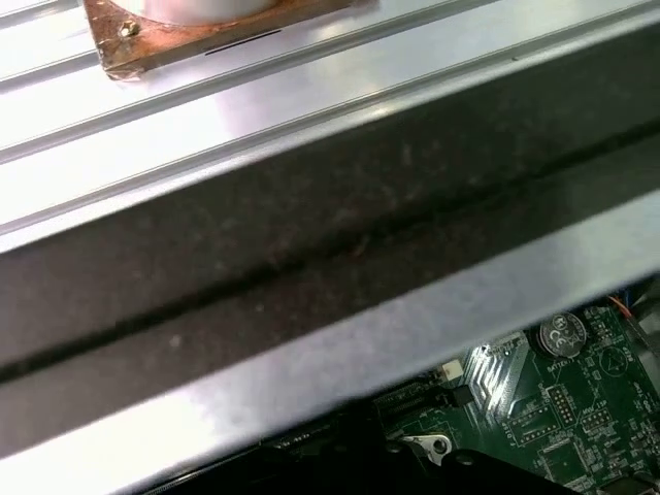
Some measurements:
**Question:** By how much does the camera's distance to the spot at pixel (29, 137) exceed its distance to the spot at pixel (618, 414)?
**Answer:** The spot at pixel (29, 137) is farther by 1.5 inches.

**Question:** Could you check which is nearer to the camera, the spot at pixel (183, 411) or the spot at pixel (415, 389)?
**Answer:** The spot at pixel (183, 411) is closer to the camera.

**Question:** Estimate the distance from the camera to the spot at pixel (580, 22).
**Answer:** About 9.2 inches from the camera.

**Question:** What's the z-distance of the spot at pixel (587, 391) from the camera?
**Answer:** Estimated at 6.8 inches.

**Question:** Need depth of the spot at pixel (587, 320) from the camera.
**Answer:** 7.0 inches or so.

